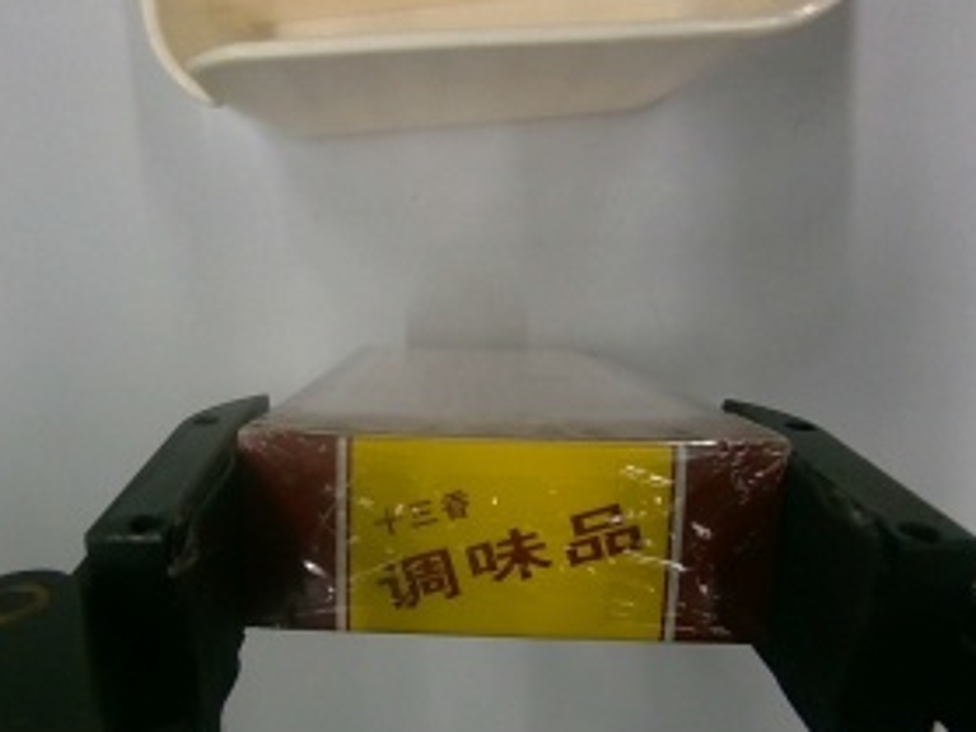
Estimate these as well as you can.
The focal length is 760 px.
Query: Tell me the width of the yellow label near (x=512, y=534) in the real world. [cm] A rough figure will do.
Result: Approximately 2 centimeters
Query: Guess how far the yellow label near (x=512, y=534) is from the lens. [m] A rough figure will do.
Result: Approximately 0.08 meters
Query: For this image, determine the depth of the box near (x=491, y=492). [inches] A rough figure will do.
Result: Approximately 3 inches
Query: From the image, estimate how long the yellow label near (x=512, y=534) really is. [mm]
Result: Approximately 35 millimeters
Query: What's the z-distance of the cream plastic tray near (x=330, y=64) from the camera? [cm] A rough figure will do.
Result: Approximately 14 centimeters
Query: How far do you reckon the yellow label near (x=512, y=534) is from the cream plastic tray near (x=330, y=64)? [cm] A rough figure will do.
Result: Approximately 10 centimeters
